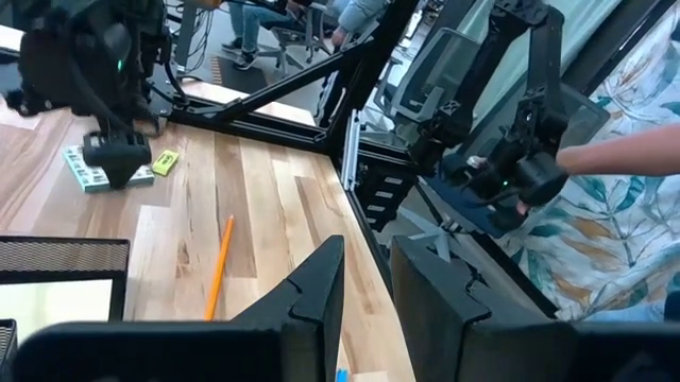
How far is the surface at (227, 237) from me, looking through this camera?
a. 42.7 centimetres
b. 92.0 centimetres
a

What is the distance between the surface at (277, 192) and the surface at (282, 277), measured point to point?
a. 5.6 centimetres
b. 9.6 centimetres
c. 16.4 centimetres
c

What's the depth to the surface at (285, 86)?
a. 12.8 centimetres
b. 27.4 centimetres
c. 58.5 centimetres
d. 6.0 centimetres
c

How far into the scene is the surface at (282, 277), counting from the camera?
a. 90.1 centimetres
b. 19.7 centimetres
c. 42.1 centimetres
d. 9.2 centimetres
c

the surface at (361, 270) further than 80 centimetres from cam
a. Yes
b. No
b

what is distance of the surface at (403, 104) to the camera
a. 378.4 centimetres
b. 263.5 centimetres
b

